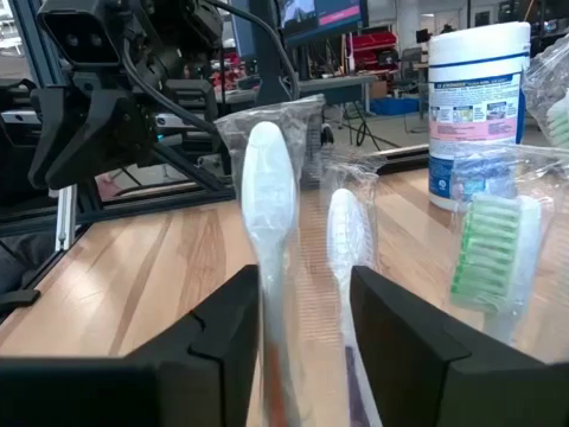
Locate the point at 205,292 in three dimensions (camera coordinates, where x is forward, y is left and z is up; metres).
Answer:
(0.391, 0.081, -0.081)

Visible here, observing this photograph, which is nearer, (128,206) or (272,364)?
(272,364)

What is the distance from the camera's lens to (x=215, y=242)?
0.51 meters

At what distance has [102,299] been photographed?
0.40 metres

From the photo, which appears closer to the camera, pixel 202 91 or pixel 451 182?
pixel 202 91

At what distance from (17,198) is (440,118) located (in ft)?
3.66

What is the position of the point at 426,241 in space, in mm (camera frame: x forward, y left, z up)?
(438, -158, -31)

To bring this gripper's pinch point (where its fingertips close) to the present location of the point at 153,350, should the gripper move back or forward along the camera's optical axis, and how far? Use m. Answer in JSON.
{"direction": "back", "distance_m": 0.048}

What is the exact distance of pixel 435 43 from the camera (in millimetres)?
467

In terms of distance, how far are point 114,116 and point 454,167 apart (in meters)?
0.39

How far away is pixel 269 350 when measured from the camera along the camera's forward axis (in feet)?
0.33

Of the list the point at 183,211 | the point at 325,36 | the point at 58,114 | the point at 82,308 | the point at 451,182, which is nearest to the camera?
the point at 58,114

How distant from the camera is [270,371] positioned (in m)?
0.10

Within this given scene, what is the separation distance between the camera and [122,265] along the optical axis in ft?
1.56

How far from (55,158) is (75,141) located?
0.02 metres

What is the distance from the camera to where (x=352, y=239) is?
11.7 centimetres

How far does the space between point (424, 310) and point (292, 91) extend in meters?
0.56

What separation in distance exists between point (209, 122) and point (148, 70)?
76 millimetres

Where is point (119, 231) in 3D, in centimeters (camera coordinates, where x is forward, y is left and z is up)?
(59.3, 25.9, -2.9)

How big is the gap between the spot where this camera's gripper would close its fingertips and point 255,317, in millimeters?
23

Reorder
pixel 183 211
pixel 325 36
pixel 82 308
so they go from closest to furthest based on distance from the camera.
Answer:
pixel 82 308
pixel 183 211
pixel 325 36

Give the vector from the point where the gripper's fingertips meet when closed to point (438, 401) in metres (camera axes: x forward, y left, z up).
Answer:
(-0.048, -0.018, -0.011)

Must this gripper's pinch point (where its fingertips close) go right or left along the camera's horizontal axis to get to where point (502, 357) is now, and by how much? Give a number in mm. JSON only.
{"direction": "right", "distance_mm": 27}

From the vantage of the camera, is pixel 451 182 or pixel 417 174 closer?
pixel 451 182

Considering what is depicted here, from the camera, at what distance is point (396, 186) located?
0.63 meters

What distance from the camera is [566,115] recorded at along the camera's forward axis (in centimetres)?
12.0
